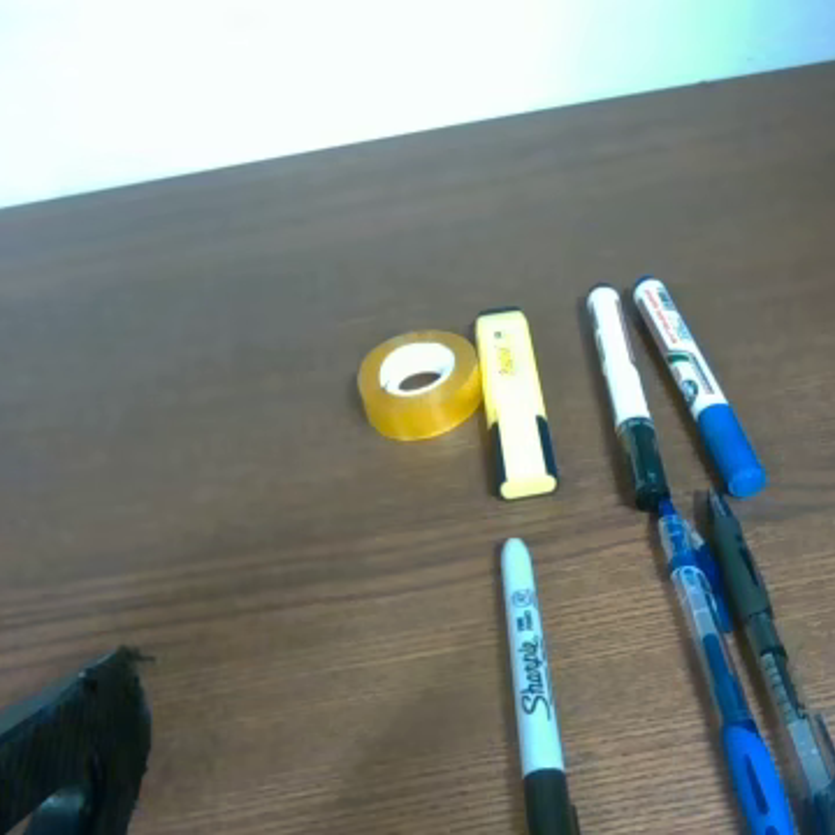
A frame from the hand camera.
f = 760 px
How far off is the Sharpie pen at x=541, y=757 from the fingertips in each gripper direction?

Move the gripper 0.7 cm to the right, 10.9 cm down and 8.5 cm forward.

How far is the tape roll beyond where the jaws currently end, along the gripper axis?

About 25.4 cm, forward only.

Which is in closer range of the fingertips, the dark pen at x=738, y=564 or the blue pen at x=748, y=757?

the blue pen

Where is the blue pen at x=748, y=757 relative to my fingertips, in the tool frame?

In the end effector's own frame, reaching the blue pen at x=748, y=757 takes a move of 6.5 cm to the right, 10.5 cm down and 8.1 cm forward.

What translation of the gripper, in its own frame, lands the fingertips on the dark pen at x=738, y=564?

In the gripper's frame, the offset from the fingertips to the dark pen at x=738, y=564 is 7.5 cm to the right, 8.3 cm down and 14.2 cm forward.

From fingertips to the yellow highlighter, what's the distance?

My estimate: 26.3 cm.

